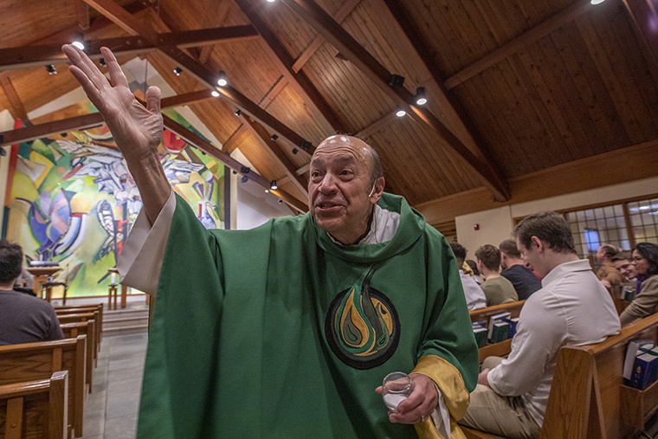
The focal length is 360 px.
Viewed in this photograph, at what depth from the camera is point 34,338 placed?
1.95 m

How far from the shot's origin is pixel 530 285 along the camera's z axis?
9.70 ft

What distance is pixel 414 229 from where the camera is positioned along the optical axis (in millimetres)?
1144

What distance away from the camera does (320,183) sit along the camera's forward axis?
1.13 meters

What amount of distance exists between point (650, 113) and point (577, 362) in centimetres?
549

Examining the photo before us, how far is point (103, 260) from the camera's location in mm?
8094

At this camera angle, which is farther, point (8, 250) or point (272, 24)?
point (272, 24)

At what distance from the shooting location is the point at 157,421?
731 mm

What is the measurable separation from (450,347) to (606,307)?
0.84 m

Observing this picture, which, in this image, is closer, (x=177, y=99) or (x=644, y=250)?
(x=644, y=250)

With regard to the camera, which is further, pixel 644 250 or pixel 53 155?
pixel 53 155

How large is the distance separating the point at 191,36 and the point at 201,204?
16.3 ft

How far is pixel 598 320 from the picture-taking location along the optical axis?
1375mm

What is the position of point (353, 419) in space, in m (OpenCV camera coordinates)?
(0.07, 0.54, 0.96)

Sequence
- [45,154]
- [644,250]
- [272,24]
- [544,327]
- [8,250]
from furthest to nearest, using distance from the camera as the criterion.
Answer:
[45,154]
[272,24]
[644,250]
[8,250]
[544,327]

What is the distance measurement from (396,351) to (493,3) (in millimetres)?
5256

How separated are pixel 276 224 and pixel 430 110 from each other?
19.3ft

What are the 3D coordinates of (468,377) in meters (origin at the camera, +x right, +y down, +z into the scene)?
(0.41, 0.46, 1.04)

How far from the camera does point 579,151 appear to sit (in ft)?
18.7

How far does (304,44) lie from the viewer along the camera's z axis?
662 cm

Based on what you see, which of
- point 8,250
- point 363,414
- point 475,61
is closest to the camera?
point 363,414

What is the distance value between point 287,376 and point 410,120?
6354mm

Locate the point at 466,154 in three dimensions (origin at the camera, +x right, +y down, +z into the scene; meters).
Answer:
(2.34, -1.11, 6.09)
